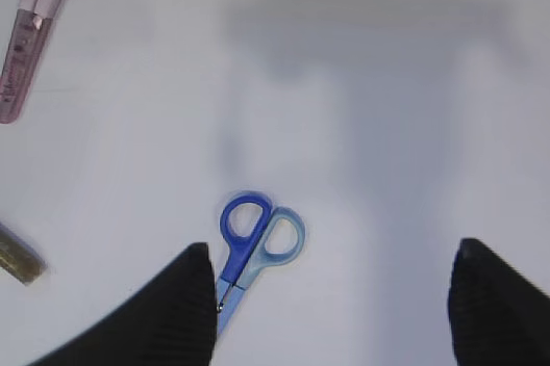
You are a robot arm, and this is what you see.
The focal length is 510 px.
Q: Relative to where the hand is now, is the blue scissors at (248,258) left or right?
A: left
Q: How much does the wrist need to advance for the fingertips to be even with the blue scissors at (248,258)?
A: 16.1 cm
